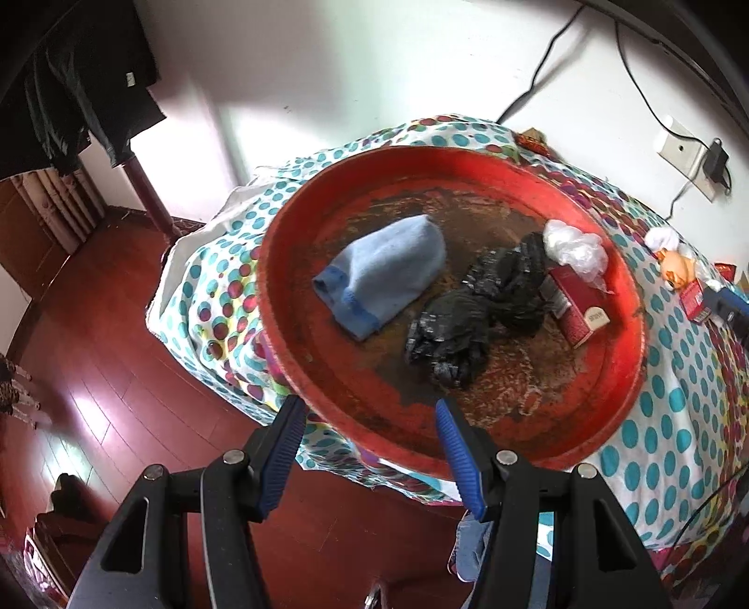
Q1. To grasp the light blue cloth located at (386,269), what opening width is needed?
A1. 0.058 m

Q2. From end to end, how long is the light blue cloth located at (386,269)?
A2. 0.096 m

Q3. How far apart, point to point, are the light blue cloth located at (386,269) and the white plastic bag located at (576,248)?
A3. 0.173 m

